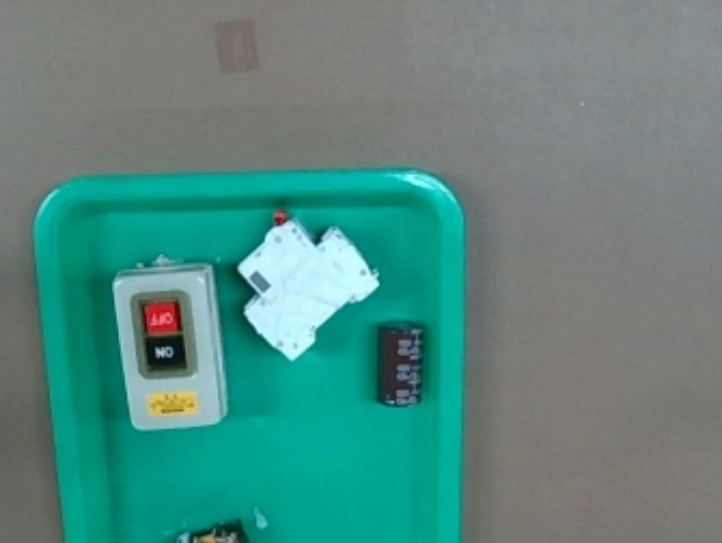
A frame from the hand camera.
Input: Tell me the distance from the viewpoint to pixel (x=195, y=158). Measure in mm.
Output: 526 millimeters
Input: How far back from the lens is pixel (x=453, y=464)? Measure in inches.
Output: 21.1 inches
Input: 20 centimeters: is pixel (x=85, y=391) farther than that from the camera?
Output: Yes
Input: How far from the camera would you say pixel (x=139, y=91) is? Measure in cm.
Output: 51.9 centimeters
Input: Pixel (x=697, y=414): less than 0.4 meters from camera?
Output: No
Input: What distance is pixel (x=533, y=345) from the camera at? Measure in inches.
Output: 21.9 inches
